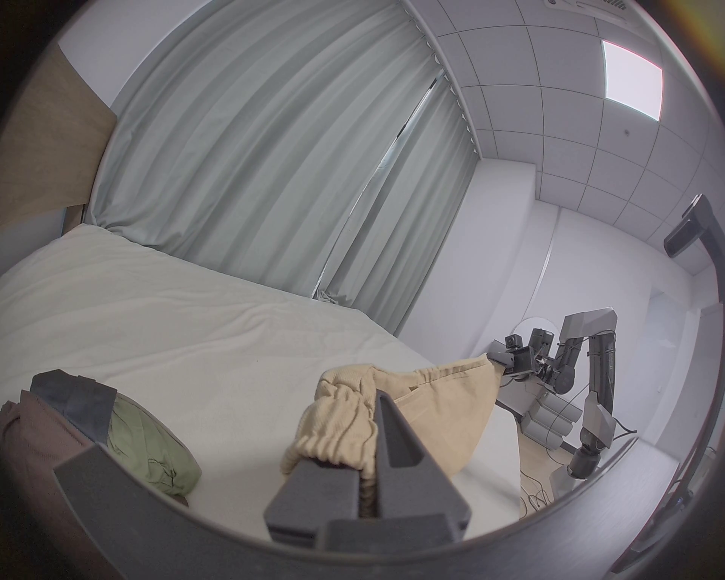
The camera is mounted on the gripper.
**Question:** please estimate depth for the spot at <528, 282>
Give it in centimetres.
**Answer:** 200.1

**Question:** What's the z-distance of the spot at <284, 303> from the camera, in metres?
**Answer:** 0.995

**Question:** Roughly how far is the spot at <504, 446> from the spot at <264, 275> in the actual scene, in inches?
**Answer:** 57.3

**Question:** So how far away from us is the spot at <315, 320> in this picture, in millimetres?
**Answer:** 990

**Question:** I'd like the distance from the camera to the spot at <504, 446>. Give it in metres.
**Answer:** 0.515

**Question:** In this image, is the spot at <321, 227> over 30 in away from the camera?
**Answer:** yes

